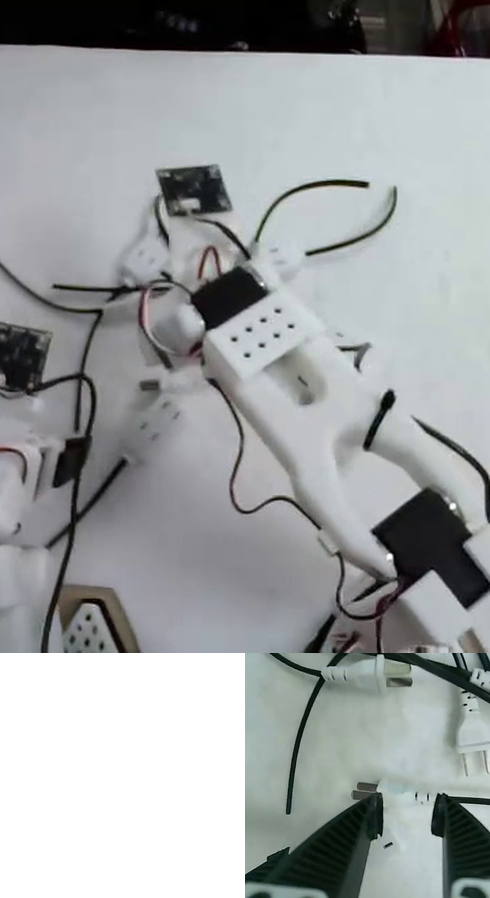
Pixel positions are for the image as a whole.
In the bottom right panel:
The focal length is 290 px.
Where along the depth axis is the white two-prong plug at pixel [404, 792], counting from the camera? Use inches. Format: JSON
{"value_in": 7.1}
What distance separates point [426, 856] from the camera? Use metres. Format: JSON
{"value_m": 0.195}
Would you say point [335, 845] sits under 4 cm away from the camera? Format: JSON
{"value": false}
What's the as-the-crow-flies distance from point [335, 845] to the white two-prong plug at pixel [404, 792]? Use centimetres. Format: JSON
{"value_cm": 8.7}
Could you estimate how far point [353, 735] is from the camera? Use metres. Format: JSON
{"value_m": 0.192}
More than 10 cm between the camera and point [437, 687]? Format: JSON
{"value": true}
